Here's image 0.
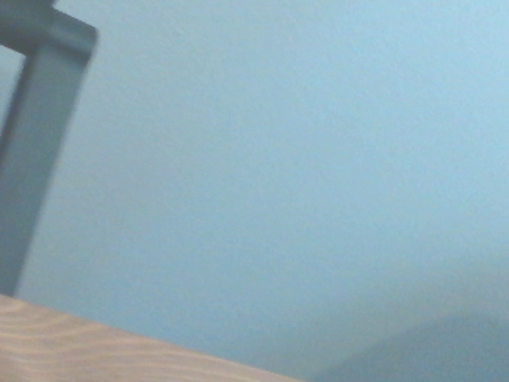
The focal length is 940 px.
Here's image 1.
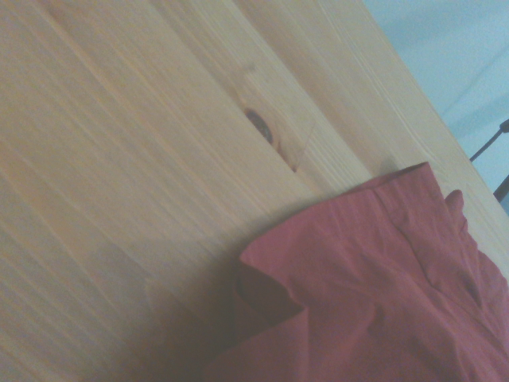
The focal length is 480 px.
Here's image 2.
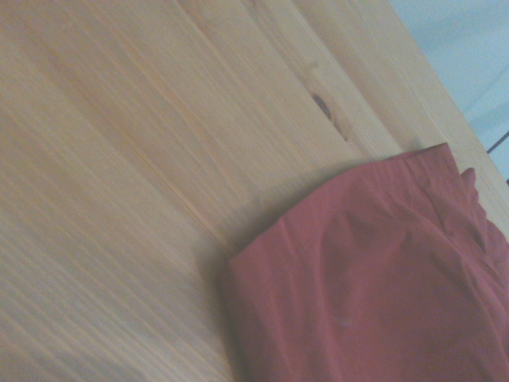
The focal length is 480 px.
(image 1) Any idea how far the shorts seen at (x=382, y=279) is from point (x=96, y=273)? around 12.6 cm
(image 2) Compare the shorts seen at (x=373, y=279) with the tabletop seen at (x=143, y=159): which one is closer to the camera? the tabletop
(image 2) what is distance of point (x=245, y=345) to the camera around 18.6 cm
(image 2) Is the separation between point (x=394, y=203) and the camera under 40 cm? yes
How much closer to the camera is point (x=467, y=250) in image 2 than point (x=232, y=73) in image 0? 23.7 cm
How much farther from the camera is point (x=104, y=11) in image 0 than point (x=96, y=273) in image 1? 41.1 cm
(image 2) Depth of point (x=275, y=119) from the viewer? around 26.1 cm
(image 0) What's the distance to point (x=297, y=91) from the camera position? around 60.2 cm
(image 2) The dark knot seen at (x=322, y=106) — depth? around 30.3 cm
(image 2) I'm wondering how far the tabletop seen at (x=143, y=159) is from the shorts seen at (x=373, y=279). around 13.7 cm
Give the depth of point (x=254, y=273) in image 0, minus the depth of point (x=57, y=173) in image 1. 57.2 cm
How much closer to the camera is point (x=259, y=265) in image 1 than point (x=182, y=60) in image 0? 39.7 cm
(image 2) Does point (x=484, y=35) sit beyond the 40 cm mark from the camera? yes
